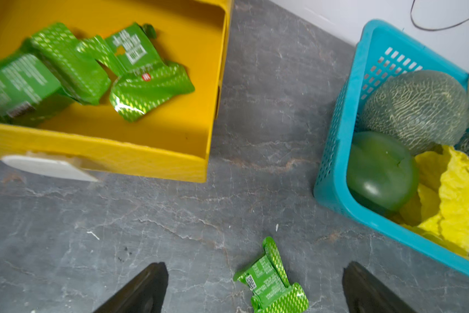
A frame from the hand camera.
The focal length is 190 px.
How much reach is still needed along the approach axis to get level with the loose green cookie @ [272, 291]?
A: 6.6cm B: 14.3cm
A
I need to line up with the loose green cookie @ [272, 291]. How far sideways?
Right: 1.9cm
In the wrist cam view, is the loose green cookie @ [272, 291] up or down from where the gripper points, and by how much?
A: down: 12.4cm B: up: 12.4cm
A
